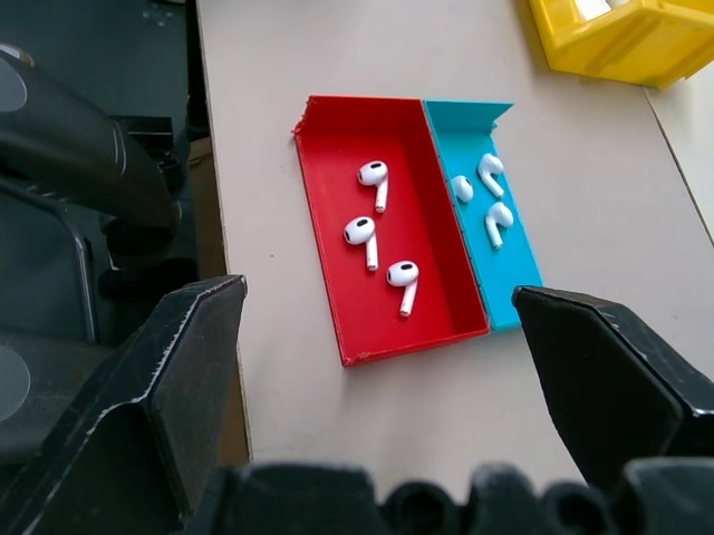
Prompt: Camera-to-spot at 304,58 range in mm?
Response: around 291 mm

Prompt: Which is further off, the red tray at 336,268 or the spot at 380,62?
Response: the spot at 380,62

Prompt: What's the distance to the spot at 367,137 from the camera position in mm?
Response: around 281 mm

